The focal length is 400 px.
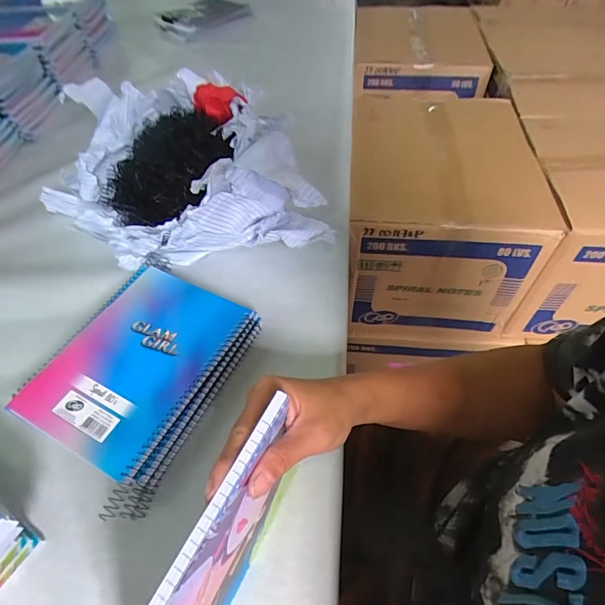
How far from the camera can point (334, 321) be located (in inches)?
17.65

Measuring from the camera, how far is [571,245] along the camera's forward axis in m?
0.618

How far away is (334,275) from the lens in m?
0.505

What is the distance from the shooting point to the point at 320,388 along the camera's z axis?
11.20 inches

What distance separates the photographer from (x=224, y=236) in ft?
1.626

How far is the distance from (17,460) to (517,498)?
0.423 meters

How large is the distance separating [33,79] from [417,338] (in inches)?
35.54

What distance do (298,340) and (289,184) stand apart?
0.592 ft

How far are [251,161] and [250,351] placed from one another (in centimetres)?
21.0

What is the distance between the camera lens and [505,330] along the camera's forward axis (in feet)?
2.627

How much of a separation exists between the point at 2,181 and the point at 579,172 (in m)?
0.983

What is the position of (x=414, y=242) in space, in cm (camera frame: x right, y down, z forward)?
(18.0, -9.6, 64.3)

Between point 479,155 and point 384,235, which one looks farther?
point 479,155

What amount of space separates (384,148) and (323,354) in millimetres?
637

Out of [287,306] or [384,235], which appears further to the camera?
[384,235]

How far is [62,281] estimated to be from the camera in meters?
0.518

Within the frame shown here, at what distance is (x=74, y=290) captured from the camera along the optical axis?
50.7 cm

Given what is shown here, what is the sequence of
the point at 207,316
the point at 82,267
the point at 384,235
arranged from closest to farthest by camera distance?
the point at 207,316, the point at 82,267, the point at 384,235

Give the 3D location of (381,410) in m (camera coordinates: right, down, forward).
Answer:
(0.063, 0.086, 0.318)

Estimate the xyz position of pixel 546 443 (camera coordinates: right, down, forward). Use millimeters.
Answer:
(166, 96, 273)

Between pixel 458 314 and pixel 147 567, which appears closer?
pixel 147 567

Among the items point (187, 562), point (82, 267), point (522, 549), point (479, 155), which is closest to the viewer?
point (187, 562)

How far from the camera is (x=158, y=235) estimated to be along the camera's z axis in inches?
19.01
